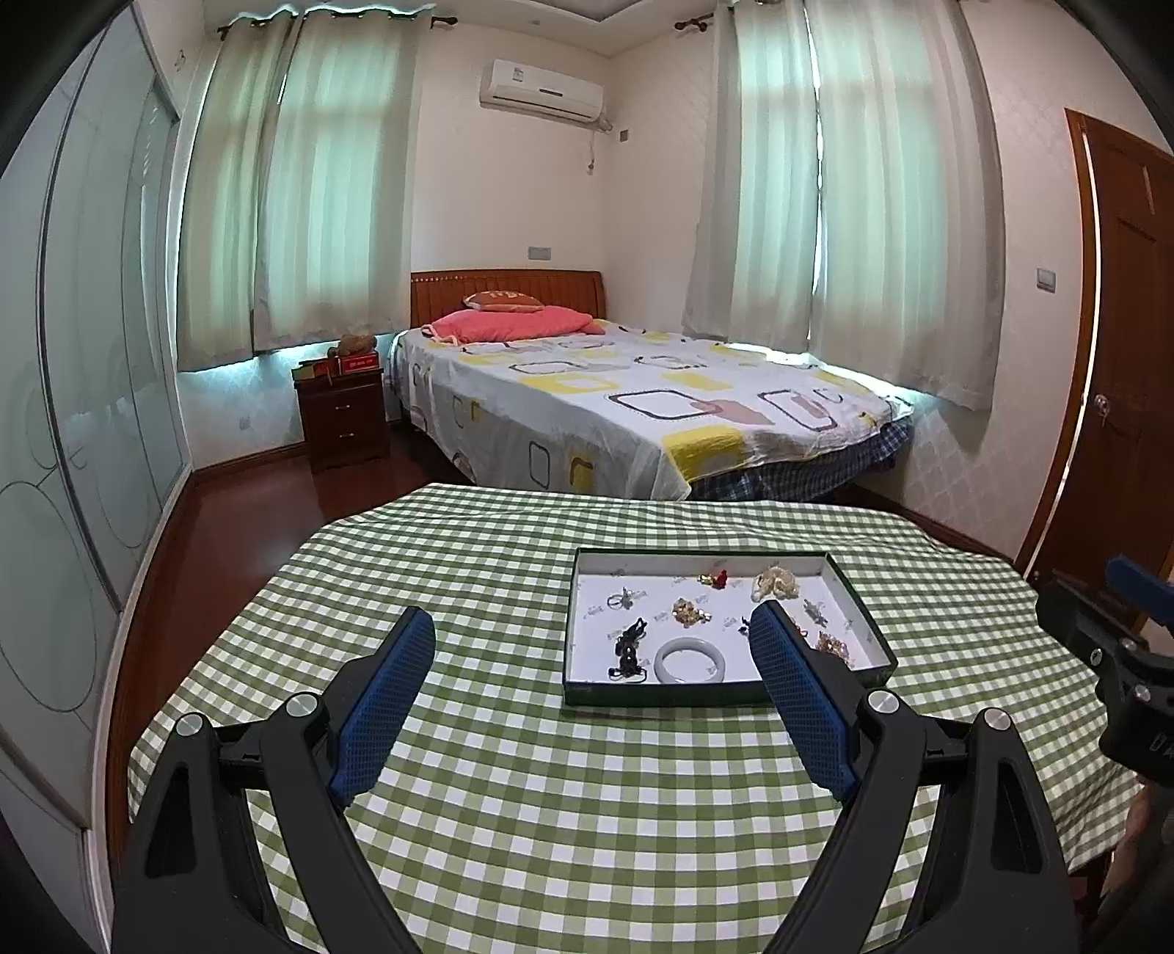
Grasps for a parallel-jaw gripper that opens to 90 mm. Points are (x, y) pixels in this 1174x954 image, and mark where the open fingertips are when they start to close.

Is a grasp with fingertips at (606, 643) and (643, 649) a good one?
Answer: Yes

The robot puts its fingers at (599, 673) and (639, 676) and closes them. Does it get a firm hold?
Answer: No

